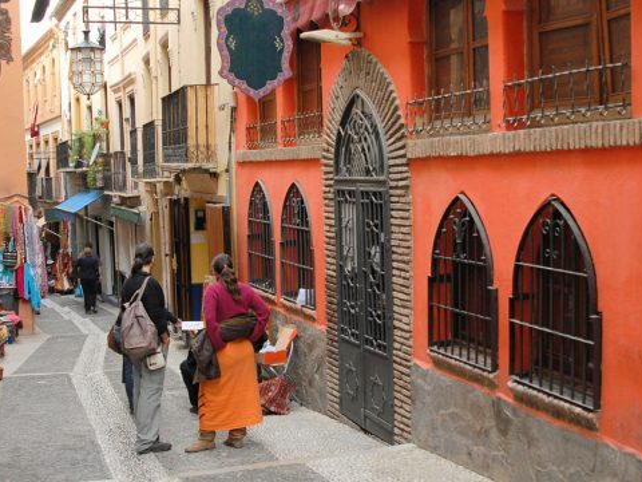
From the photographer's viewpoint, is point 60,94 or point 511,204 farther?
point 60,94

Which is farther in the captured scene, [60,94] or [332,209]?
[60,94]

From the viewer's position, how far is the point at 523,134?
21.0 ft

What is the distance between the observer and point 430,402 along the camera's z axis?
26.1 ft

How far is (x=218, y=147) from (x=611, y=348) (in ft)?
32.1

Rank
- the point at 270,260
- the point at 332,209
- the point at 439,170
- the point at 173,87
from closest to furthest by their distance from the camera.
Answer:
the point at 439,170, the point at 332,209, the point at 270,260, the point at 173,87

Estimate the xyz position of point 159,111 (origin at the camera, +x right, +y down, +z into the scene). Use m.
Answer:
(-3.56, -2.85, 21.52)

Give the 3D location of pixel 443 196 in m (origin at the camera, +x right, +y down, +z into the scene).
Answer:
(0.96, -0.35, 7.67)

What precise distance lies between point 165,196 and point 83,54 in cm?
504

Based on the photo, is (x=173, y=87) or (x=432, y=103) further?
(x=173, y=87)

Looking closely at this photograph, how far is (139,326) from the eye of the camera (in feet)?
27.3

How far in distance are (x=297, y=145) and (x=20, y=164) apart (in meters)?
11.6

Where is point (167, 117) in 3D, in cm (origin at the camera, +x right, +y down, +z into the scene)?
(-261, -211, 1660)

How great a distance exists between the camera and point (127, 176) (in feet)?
80.9

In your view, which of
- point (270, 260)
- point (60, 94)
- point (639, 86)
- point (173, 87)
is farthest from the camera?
point (60, 94)

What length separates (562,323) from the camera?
6.16 m

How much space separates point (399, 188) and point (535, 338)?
2.28 metres

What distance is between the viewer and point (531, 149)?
6.30 metres

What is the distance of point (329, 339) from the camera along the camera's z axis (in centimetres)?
1016

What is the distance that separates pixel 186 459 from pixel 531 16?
181 inches

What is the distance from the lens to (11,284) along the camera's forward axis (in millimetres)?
19967

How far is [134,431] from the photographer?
9440mm

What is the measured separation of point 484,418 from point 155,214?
15536mm
